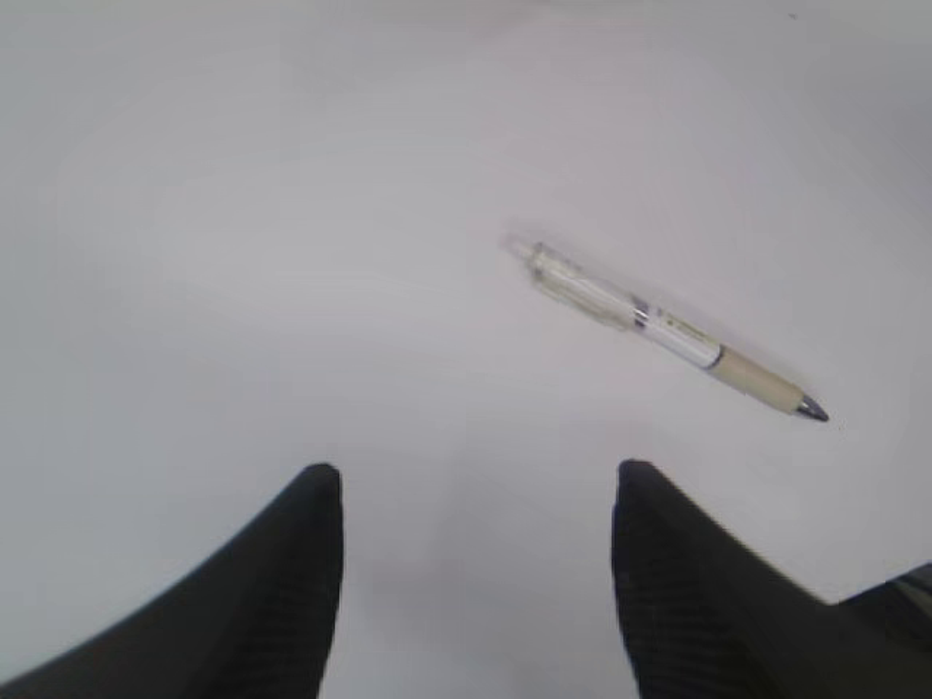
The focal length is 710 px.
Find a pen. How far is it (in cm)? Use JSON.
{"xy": [558, 277], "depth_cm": 27.4}
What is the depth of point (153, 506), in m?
0.26
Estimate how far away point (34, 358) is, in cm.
25.9
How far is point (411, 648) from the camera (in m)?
0.27
